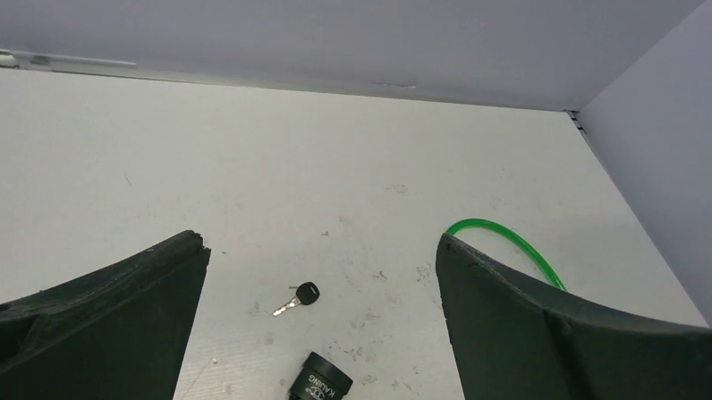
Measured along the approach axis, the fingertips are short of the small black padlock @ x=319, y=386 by 22 mm.
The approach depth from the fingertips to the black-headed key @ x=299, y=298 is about 124 mm.
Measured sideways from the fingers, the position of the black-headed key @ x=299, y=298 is 36 mm left.
